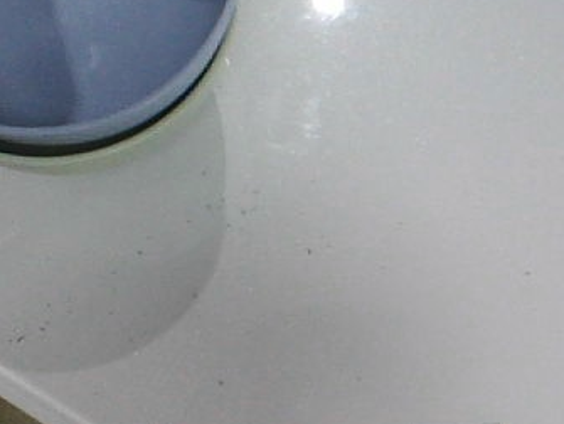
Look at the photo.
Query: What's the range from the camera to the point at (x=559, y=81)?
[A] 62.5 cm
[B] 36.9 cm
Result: [B]
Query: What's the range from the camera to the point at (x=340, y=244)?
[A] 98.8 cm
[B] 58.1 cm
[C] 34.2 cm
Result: [C]
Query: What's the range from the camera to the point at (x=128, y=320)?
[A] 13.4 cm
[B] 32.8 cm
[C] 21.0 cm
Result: [B]
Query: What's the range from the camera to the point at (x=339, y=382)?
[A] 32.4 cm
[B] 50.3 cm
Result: [A]
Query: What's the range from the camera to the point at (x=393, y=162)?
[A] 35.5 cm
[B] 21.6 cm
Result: [A]
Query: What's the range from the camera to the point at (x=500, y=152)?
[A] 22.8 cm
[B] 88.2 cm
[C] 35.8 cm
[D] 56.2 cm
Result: [C]
